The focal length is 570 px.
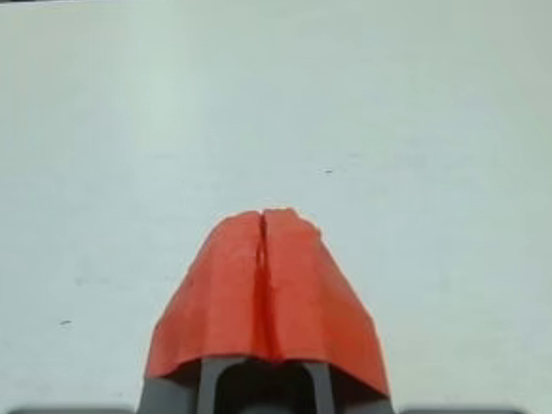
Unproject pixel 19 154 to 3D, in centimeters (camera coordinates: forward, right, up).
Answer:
(30.6, -13.8, 2.8)

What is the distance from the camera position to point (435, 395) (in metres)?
0.148

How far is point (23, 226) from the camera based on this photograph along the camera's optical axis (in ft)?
0.787

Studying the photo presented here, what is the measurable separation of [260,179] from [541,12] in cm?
34.8

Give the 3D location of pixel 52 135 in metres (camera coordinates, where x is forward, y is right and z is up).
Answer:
(0.330, -0.129, 0.040)

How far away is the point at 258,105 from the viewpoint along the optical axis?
35.2 cm

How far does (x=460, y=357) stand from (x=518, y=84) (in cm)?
24.3

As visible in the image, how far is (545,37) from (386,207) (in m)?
0.277

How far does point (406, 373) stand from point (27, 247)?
0.513 feet

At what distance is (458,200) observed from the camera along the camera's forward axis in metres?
0.240

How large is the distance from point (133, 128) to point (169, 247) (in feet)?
0.439

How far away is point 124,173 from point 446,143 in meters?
0.159

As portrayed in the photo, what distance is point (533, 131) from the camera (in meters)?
0.294

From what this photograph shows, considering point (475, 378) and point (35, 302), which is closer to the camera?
point (475, 378)

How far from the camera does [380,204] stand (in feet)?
0.788

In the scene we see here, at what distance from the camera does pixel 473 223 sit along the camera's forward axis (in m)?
0.224

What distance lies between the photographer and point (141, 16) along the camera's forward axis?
0.584 m

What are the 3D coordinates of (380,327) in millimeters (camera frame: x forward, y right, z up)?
(174, 32, -38)

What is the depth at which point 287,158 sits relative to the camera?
0.934 ft
